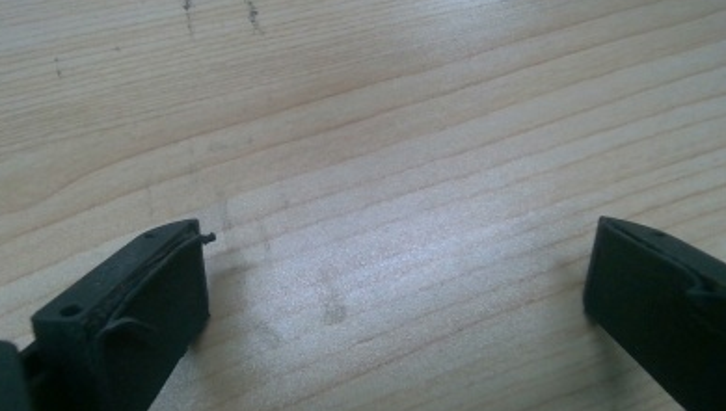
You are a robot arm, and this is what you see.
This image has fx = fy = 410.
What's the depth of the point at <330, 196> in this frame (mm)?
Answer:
roughly 111 millimetres
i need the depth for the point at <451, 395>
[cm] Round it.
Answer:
roughly 9 centimetres
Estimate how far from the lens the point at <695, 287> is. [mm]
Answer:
roughly 64 millimetres
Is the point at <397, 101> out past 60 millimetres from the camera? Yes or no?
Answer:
yes
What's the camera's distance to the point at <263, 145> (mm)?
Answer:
roughly 116 millimetres
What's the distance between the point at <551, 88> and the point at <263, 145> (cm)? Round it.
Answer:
roughly 9 centimetres
